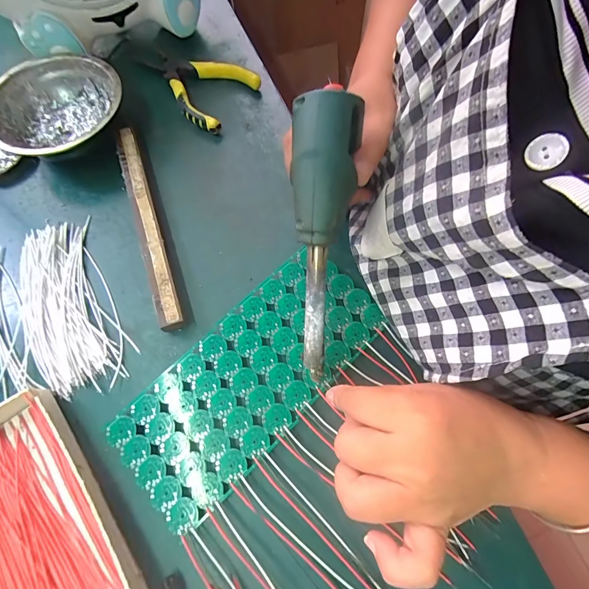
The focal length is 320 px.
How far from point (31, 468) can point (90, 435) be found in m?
0.04

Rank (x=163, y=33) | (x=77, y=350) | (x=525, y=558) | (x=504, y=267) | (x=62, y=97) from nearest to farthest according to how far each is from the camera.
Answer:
(x=504, y=267) → (x=525, y=558) → (x=77, y=350) → (x=62, y=97) → (x=163, y=33)

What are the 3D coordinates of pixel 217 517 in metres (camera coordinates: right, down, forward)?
(-0.052, 0.151, 0.220)

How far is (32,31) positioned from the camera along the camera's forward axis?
30.6cm

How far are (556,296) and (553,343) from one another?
24mm

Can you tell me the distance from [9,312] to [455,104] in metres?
0.37

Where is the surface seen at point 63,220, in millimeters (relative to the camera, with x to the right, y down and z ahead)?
(-219, -71, 305)

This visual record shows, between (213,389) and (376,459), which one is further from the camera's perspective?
(213,389)

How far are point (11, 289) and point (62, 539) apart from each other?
0.669 ft

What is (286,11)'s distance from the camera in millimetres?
712

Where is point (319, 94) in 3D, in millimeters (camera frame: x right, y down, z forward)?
(14, -111, 179)

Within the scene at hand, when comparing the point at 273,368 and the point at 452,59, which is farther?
the point at 273,368

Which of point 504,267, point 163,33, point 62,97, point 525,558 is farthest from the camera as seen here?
point 163,33

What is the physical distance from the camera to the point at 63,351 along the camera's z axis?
261mm

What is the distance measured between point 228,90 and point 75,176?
0.18 metres

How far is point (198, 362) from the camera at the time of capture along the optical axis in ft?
0.84

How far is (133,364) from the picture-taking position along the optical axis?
0.26m

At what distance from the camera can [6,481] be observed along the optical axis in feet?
0.74

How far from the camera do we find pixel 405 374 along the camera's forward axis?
0.24 metres

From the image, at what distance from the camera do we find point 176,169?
325 mm

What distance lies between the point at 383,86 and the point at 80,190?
293 mm

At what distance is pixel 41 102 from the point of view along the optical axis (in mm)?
333
